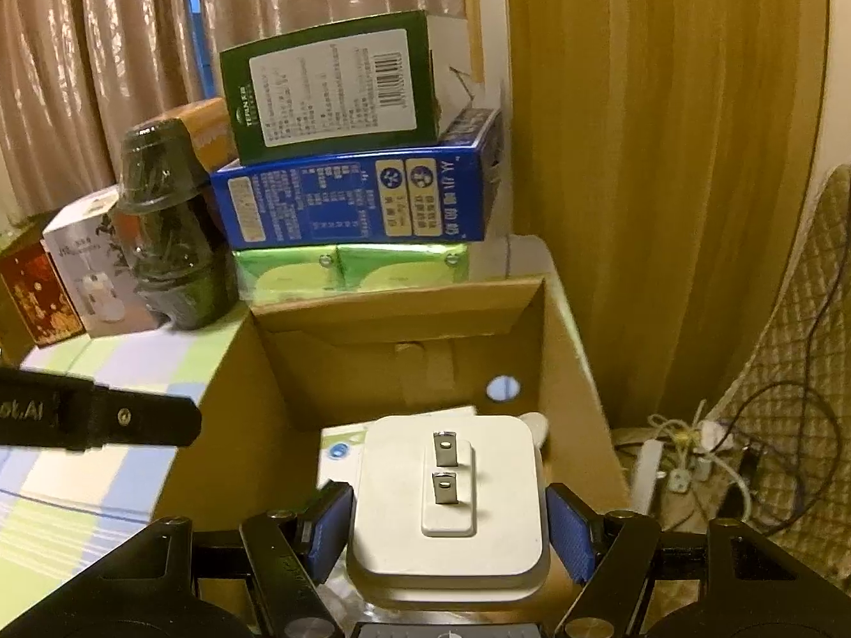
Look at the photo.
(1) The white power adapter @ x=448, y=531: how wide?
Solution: 4.8 centimetres
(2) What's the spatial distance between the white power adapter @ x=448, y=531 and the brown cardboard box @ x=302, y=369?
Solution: 25.8 centimetres
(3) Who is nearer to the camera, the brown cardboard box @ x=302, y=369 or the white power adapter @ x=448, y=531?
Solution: The white power adapter
